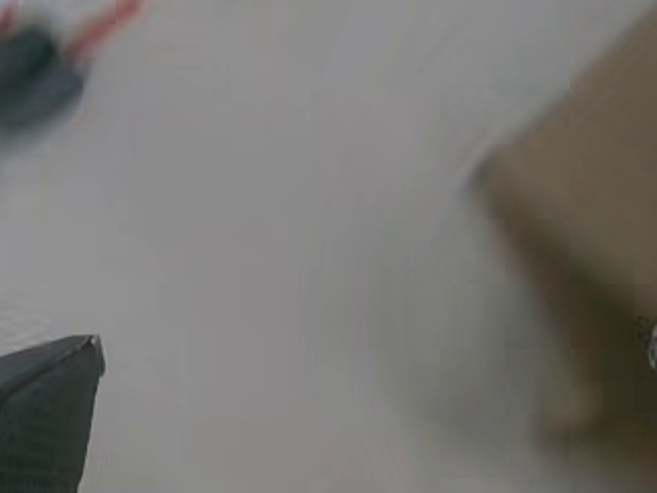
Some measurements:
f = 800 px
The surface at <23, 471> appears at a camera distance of 0.073 m.
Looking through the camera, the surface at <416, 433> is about 0.226 m away.
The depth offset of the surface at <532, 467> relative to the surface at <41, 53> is -0.251 m.
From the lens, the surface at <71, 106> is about 0.470 m away.
